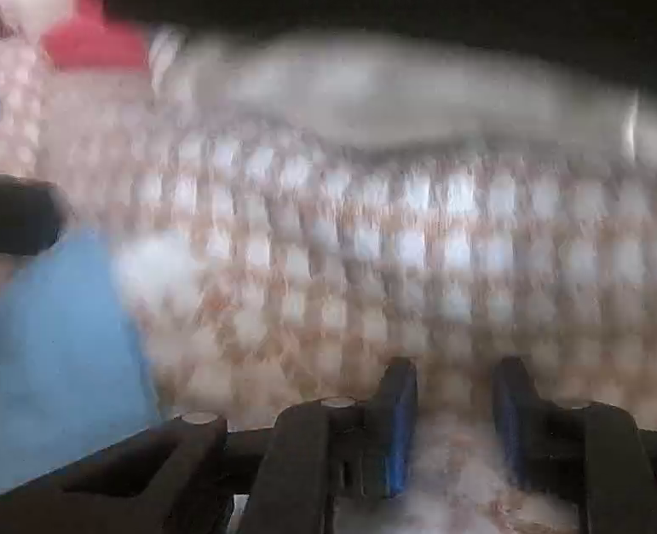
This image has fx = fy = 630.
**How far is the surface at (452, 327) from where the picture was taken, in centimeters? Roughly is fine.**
12 centimeters

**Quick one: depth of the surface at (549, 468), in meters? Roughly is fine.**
0.08 meters

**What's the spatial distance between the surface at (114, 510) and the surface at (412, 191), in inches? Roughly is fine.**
3 inches

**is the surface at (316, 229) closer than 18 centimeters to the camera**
Yes

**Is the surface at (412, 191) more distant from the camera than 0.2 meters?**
No

